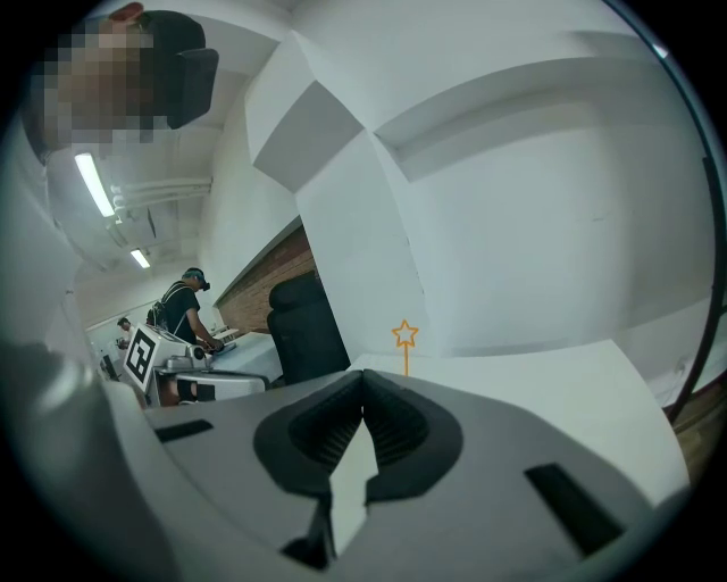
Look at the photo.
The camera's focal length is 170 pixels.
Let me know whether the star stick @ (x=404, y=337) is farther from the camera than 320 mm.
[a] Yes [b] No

a

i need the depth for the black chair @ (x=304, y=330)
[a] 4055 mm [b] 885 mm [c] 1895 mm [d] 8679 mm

b

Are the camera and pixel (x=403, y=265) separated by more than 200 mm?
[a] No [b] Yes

b

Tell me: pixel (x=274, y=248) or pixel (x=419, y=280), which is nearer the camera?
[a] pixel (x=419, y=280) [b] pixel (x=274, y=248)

a

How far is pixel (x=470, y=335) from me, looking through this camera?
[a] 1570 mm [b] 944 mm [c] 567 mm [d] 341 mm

c

